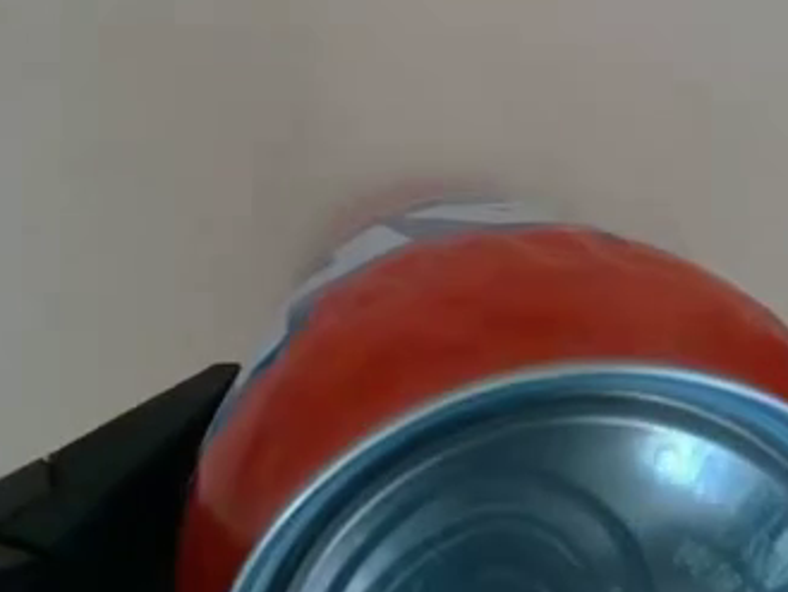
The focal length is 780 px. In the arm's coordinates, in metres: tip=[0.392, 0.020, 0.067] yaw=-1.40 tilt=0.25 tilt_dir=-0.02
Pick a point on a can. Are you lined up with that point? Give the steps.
Can: pixel (544, 494)
Going straight down, the gripper lands at: (489, 398)
Offset right in the image ≈ -0.001 m
Offset up in the image ≈ 0.004 m
Image right, in the arm's axes = (cos(yaw), sin(yaw)) = (cos(-1.40), sin(-1.40)) = (0.170, -0.985)
Image up, in the arm's axes = (-sin(yaw), cos(yaw)) = (0.985, 0.170)
Move = offset right · image right + offset up · image up = -0.001 · (0.170, -0.985) + 0.004 · (0.985, 0.170) = (0.004, 0.002) m
New position = tip + move = (0.392, 0.020) + (0.004, 0.002) = (0.396, 0.022) m
Distance to move = √(0.004² + 0.002²) = 0.004 m
Lined up (within 0.02 m)? 0.004 < 0.02, so yes
